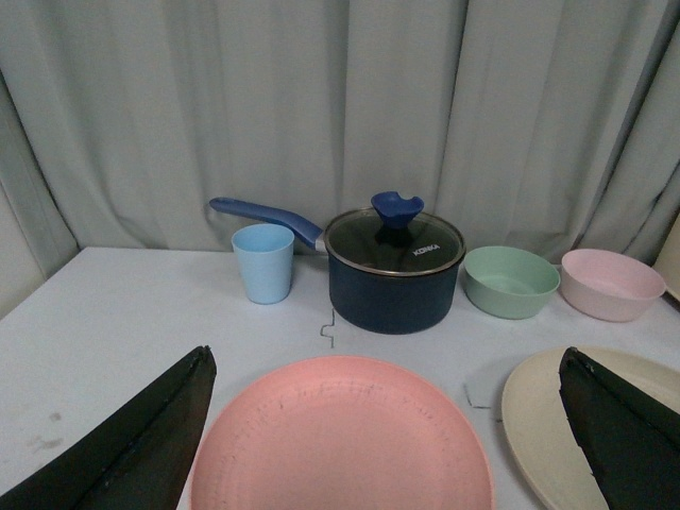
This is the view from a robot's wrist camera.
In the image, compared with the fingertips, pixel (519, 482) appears lower.
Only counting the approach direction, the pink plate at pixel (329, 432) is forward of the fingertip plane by 7 inches.
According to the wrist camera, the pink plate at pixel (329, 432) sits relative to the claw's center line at 10 inches down.
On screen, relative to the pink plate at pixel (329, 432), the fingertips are higher.
